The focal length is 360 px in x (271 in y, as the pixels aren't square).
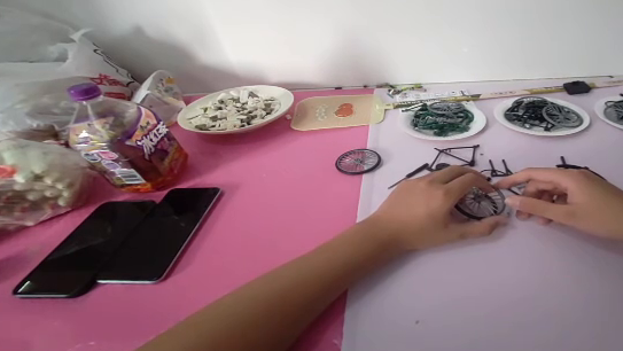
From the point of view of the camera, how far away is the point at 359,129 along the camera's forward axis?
2.020ft

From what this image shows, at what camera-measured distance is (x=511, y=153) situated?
0.484 metres

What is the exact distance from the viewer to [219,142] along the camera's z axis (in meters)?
0.673

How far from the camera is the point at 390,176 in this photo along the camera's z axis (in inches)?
19.84

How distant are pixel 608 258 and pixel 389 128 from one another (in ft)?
1.238

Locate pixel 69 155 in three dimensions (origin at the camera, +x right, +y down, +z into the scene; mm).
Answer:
(-341, -48, 606)

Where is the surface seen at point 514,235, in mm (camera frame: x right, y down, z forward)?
(212, 84, 367)

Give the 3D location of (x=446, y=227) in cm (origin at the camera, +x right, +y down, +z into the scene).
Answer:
(14.1, 7.1, 37.6)

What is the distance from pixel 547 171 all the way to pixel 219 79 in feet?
2.393

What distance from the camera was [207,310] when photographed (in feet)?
1.083

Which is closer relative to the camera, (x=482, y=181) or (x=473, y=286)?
(x=473, y=286)

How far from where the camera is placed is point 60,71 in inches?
26.21

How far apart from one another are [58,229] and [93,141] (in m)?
0.170

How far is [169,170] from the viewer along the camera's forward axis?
0.580 m

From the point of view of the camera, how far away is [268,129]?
0.678 m

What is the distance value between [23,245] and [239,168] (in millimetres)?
274

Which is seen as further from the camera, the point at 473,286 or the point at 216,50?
the point at 216,50

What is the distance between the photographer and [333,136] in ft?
2.028

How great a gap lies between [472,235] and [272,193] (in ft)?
0.890

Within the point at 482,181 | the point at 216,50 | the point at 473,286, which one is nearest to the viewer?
the point at 473,286

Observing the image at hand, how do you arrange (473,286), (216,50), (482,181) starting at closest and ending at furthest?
(473,286) → (482,181) → (216,50)

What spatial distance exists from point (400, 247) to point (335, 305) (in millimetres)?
87
